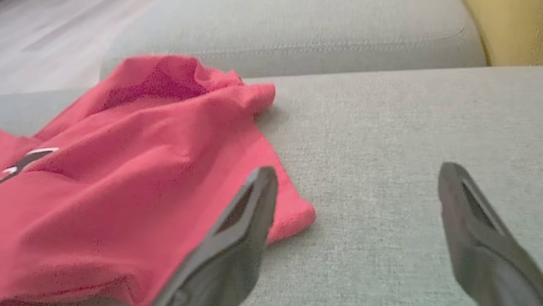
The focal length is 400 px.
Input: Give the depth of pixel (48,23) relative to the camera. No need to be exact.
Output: Approx. 207 cm.
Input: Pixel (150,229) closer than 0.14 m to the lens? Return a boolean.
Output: False
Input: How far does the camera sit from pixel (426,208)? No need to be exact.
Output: Approx. 20 cm.
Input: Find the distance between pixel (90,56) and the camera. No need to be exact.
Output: Approx. 163 cm.
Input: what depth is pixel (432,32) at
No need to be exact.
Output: Approx. 50 cm.
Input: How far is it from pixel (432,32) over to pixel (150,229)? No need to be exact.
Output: Approx. 45 cm.
